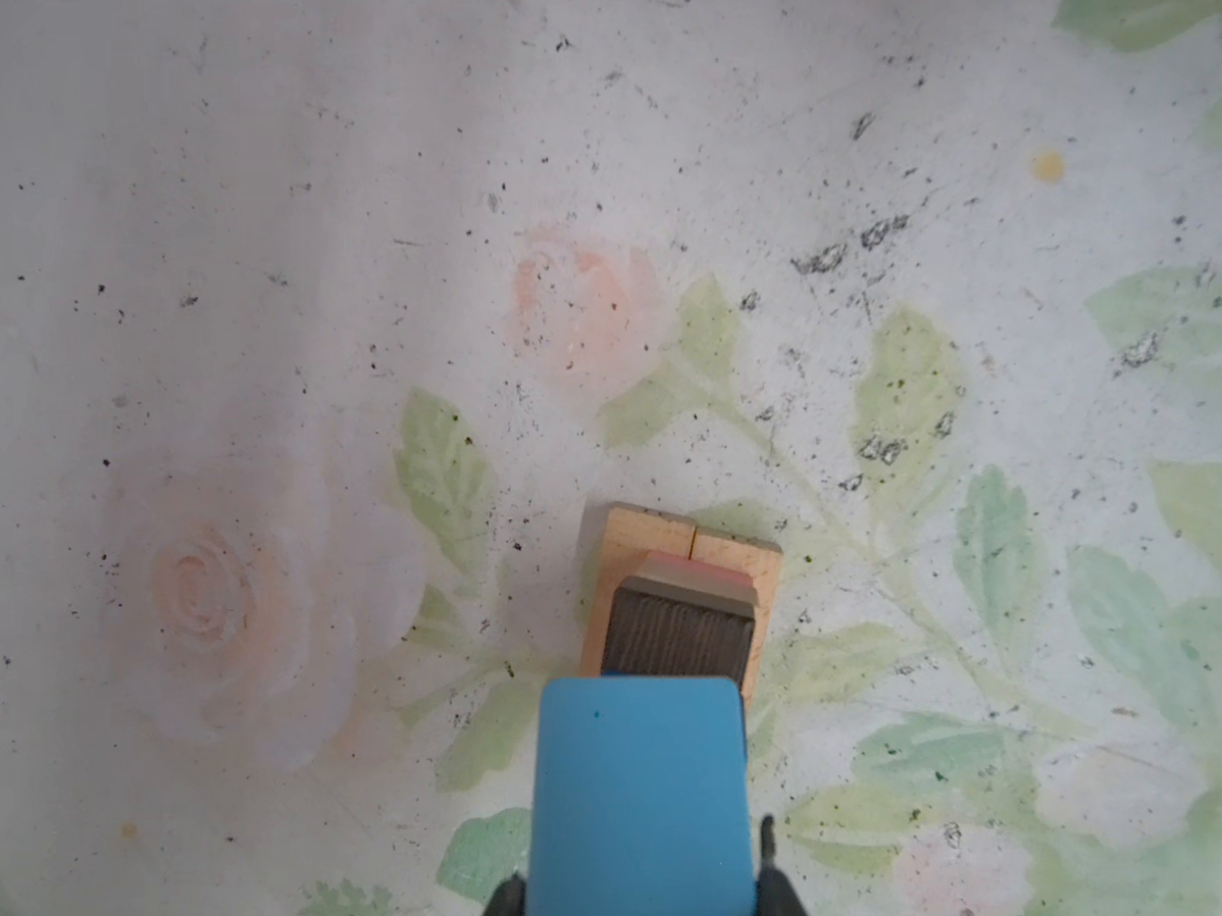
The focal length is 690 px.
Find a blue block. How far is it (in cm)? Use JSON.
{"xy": [642, 837], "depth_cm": 8.7}
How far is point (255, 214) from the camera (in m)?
0.208
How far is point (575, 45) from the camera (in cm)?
19.1
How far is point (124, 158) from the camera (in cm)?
21.2
